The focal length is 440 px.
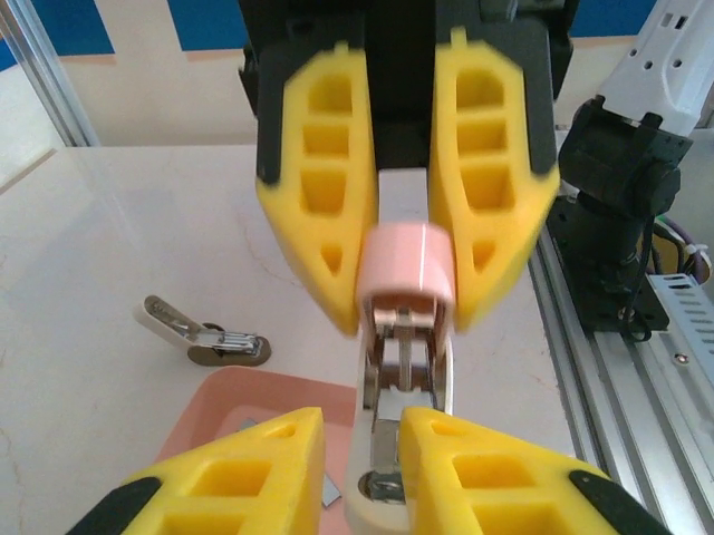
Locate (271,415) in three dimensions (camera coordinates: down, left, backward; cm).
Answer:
(11.2, 6.5, -33.1)

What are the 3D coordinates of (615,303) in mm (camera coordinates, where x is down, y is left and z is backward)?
(32, -225, -379)

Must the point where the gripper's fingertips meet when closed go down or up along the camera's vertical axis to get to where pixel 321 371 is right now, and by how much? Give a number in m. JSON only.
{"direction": "down", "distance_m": 0.051}

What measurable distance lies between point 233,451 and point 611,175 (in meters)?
0.360

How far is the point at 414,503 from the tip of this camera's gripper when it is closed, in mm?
17

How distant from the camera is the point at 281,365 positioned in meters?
0.368

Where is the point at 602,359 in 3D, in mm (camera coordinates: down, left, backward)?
(75, -197, -350)

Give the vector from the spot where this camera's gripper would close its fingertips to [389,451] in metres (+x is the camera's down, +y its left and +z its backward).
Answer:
(0.008, -0.006, -0.008)

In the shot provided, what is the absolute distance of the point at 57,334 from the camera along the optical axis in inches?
16.23

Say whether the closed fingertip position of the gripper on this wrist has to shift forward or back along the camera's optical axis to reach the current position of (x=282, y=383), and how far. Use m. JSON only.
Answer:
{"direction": "forward", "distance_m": 0.221}

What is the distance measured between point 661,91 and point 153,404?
44.9 centimetres

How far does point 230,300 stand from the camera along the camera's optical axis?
1.412 ft

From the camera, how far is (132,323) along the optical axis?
0.416 meters

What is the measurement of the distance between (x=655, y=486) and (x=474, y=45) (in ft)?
1.000

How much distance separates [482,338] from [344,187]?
0.303 metres

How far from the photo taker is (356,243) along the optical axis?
0.095 meters

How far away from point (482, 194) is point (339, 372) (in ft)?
0.925

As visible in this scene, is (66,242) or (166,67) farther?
(166,67)

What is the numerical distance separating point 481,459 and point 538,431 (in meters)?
0.273

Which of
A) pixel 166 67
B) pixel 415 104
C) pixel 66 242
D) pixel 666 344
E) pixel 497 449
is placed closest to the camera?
pixel 497 449

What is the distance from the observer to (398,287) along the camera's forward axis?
8.5 centimetres

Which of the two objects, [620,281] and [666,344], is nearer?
[666,344]

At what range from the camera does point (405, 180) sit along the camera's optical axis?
573 millimetres

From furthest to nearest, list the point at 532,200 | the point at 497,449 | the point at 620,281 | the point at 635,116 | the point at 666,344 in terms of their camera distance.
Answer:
the point at 620,281, the point at 666,344, the point at 635,116, the point at 532,200, the point at 497,449

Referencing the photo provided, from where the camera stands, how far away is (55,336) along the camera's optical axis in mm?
411

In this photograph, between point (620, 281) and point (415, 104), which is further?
point (620, 281)

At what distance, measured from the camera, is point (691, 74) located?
30.2 cm
